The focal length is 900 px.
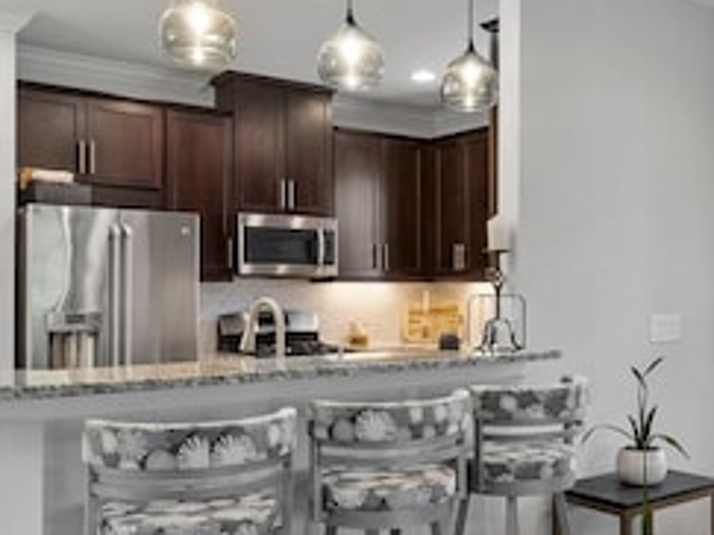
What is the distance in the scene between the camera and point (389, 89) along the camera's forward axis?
20.9 feet

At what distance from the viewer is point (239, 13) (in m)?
4.74

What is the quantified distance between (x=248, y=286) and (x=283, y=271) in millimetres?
472

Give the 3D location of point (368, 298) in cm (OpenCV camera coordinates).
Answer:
(12, 23, 672)

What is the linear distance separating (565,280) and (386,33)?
7.06 ft

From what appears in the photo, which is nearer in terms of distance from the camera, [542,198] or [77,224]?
[542,198]

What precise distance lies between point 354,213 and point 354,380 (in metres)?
3.58

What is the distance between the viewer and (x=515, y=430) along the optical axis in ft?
9.33

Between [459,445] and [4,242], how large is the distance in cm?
303

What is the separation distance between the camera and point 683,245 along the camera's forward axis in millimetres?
3948

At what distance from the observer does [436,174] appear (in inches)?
263

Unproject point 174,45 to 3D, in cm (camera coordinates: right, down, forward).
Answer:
(-52, -65, 271)

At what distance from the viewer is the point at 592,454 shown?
11.8ft

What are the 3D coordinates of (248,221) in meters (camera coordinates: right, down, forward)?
(-0.65, -0.28, 5.69)

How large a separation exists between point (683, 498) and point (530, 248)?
3.65 feet

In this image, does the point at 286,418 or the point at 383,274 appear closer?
the point at 286,418

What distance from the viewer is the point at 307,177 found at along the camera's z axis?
236 inches

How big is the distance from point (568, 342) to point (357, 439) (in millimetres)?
1316

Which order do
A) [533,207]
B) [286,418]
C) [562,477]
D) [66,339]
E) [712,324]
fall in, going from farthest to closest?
[66,339] > [712,324] > [533,207] > [562,477] > [286,418]

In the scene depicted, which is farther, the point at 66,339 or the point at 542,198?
the point at 66,339

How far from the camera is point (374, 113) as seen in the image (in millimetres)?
6870

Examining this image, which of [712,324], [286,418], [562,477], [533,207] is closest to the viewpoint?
[286,418]

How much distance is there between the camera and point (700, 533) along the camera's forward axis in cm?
393
